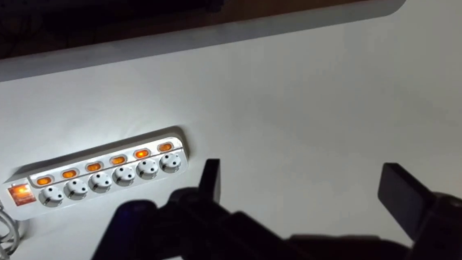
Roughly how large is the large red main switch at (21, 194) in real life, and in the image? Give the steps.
Real span ~ 3.6 cm
Edges: (16, 184), (26, 203)
Apparent span = sqrt((26 - 16)**2 + (203 - 184)**2) = 21 px
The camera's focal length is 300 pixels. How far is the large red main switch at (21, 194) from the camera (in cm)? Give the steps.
Distance from the camera = focal length * real span / apparent span = 300 * 3.6 / 21 = 51.4 cm
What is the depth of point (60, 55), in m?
0.495
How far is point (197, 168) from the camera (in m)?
0.592
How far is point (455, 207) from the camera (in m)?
0.113
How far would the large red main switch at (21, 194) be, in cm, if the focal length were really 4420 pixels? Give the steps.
Distance from the camera = focal length * real span / apparent span = 4420 * 3.6 / 21 = 757.7 cm
